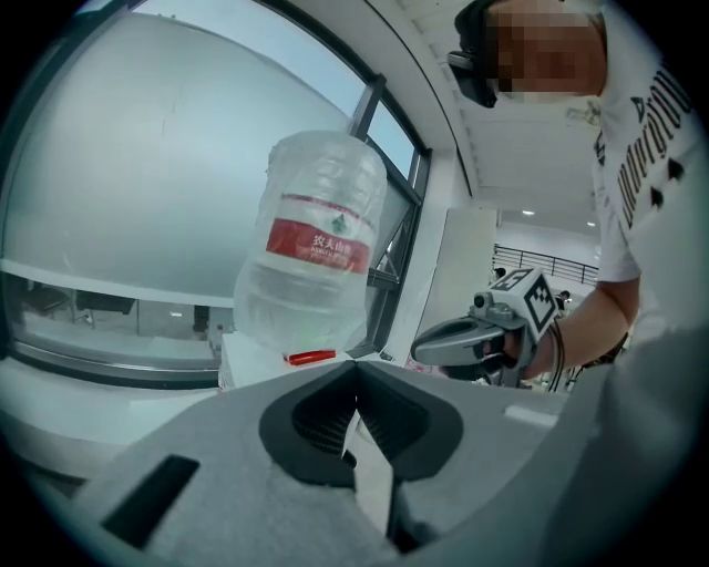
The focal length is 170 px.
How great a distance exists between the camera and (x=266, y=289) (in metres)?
0.261

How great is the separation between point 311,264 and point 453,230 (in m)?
1.415

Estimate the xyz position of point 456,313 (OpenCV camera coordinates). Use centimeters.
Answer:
(79.5, 25.6, 117.0)

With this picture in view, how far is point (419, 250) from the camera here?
144.0 cm

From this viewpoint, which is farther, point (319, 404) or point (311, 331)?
point (311, 331)

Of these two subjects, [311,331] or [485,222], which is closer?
[311,331]

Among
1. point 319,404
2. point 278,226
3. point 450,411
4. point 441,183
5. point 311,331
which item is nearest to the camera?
point 450,411

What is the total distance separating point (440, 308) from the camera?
126.0 centimetres

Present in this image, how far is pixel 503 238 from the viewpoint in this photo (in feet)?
16.977

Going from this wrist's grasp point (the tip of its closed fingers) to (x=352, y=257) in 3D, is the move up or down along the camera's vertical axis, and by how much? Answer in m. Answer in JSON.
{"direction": "up", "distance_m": 0.095}

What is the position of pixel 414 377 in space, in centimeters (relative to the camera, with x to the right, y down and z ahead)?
(3.1, 4.9, 7.6)

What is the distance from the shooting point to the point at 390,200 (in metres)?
1.317

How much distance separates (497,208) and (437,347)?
9.441ft

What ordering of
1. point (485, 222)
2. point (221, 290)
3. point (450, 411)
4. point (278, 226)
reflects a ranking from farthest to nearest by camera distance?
point (485, 222) → point (221, 290) → point (278, 226) → point (450, 411)

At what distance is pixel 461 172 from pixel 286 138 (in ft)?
7.099

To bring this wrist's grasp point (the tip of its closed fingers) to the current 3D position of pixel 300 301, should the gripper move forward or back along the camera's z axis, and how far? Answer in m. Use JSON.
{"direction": "forward", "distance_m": 0.158}

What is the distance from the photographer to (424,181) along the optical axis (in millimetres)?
1457

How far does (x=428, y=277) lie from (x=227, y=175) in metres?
1.478

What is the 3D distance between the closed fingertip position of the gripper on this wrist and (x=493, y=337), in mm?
148

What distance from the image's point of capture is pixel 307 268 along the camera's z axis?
259mm

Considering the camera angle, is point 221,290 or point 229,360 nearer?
point 229,360

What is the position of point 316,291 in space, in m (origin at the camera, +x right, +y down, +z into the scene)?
(-0.063, 0.018, 0.272)

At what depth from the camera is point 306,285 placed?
26.4 cm

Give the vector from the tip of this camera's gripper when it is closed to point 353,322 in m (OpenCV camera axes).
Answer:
(-0.009, 0.036, 0.240)

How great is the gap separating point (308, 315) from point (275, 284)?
0.076 meters

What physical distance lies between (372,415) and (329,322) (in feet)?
0.755

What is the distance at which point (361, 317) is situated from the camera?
0.372 metres
